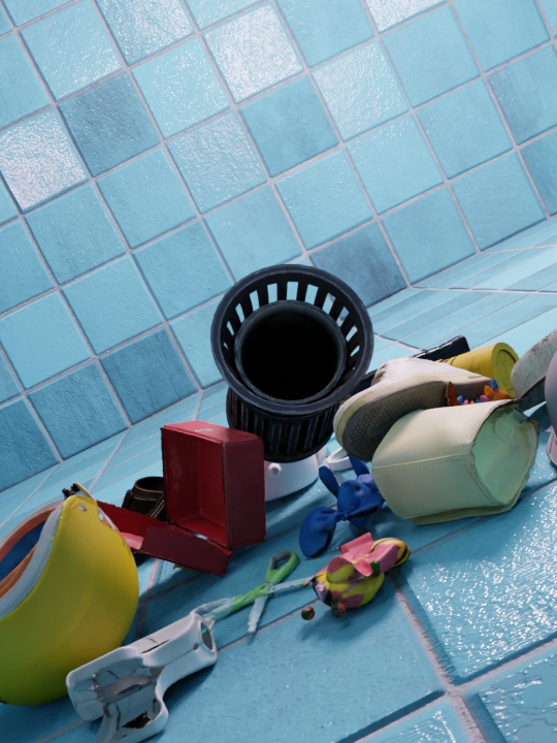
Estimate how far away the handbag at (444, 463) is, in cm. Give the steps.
Opposite edges: (371, 463), (535, 462)
Physical size across the view ~ 14.6 cm
Apparent size = sqrt((535 - 371)**2 + (463 - 462)**2) = 164 px
Focal length ~ 950 px
Depth = focal length * physical size / apparent size = 950 * 14.6 / 164 = 84.6 cm
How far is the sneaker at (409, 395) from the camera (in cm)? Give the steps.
Opposite edges: (348, 455), (484, 375)
Physical size across the view ~ 16.2 cm
Apparent size = sqrt((484 - 348)**2 + (455 - 375)**2) = 158 px
Depth = focal length * physical size / apparent size = 950 * 16.2 / 158 = 97.4 cm
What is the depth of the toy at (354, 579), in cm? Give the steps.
Opposite edges: (401, 540), (333, 614)
Physical size across the view ~ 8.2 cm
Apparent size = sqrt((401 - 333)**2 + (614 - 540)**2) = 100 px
Depth = focal length * physical size / apparent size = 950 * 8.2 / 100 = 77.9 cm
